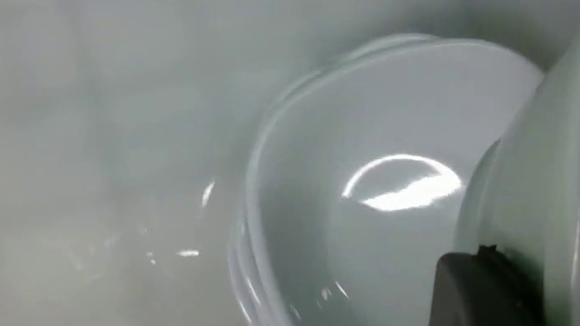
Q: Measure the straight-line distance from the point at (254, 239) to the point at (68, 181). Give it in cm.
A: About 8.5 cm.
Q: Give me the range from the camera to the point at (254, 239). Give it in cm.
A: Roughly 23.0 cm.
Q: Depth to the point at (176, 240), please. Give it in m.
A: Estimated at 0.276 m.
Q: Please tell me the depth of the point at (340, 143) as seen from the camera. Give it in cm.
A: Looks like 25.7 cm.
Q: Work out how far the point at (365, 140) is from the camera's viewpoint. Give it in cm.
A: 26.1 cm, roughly.
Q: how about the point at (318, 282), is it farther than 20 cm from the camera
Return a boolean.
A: True
